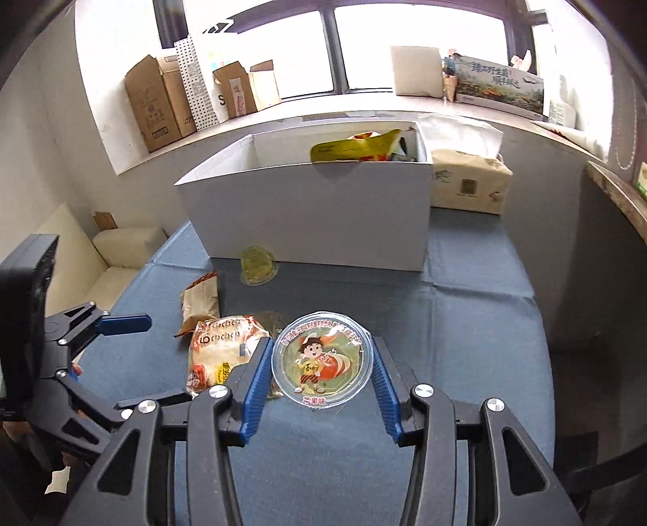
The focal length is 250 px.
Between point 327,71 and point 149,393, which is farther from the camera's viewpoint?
point 327,71

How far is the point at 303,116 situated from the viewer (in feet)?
1.337

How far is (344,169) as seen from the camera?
19.3 cm

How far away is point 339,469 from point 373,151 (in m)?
0.243

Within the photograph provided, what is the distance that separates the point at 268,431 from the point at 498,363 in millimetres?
198

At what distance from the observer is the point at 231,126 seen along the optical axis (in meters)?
0.518

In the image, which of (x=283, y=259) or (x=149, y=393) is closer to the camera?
(x=149, y=393)

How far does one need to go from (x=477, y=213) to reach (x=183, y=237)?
19.35 inches

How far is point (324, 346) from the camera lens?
0.116 meters

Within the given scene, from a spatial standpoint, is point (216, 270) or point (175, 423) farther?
point (216, 270)

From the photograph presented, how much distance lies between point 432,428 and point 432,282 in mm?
205

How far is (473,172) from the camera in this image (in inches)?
10.64

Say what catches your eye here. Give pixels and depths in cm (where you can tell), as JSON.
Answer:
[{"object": "tissue pack", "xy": [469, 182], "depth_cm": 28.3}, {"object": "table", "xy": [465, 324], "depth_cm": 19.7}, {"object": "jelly cup", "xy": [322, 358], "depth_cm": 11.3}, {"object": "cream sofa", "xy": [101, 259]}, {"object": "yellow snack bag", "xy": [356, 148], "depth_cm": 17.9}]

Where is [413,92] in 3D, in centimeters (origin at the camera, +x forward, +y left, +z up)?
(56.2, -29.2, 57.5)

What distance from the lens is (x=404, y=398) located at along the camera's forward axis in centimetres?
7.0

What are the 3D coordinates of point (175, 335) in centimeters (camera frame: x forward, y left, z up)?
(23.1, 15.4, -5.9)

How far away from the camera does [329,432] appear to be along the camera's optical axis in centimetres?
15.8

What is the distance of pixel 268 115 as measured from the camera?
0.520m
